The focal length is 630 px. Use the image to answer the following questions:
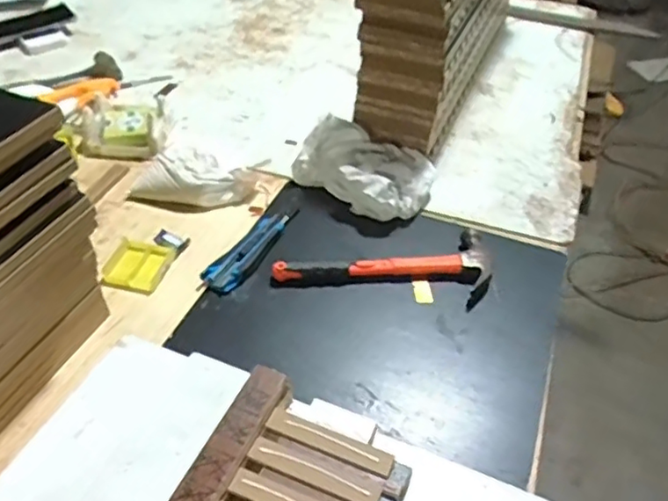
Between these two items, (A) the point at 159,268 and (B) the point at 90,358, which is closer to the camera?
(B) the point at 90,358

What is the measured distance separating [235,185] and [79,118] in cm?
27.6

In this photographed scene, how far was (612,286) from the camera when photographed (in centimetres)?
190.8

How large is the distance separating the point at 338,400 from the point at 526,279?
276 mm

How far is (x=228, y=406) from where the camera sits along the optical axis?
0.558 meters

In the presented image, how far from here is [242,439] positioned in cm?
51.7

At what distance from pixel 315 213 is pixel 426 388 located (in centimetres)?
27.6

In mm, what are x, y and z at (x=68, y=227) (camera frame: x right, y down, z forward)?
(-240, -21, 566)

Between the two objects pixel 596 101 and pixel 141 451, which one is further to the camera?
pixel 596 101

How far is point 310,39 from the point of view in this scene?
3.706ft

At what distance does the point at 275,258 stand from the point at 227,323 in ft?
0.369

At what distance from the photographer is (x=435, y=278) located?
2.334ft

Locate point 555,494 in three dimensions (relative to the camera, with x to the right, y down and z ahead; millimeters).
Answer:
(478, 527, 1354)

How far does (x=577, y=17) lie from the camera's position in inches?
47.00

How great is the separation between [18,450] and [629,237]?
2.024 m

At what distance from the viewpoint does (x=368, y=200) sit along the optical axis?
781 mm

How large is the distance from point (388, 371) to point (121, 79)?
2.248 ft

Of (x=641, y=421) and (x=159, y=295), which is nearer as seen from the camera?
(x=159, y=295)

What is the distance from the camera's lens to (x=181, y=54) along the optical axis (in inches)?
42.56

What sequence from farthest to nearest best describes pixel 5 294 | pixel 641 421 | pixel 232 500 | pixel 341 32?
pixel 641 421 → pixel 341 32 → pixel 5 294 → pixel 232 500

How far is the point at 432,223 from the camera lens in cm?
79.5

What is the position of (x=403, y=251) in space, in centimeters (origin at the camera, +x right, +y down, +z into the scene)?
(8.4, 0.2, 75.0)

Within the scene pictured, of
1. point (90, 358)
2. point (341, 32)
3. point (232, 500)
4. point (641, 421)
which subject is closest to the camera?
point (232, 500)
